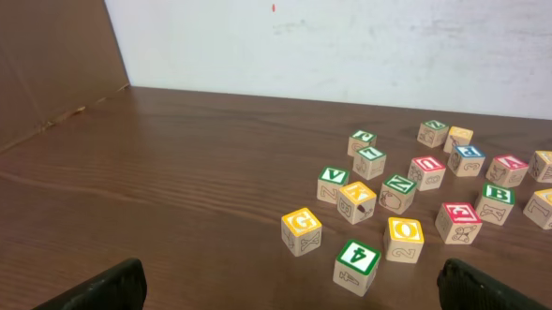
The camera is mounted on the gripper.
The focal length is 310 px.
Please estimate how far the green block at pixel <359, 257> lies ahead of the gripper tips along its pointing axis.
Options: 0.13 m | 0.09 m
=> 0.13 m
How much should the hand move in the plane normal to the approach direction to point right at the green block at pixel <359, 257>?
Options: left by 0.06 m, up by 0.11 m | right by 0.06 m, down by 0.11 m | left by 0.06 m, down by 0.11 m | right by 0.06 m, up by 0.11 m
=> right by 0.06 m, down by 0.11 m
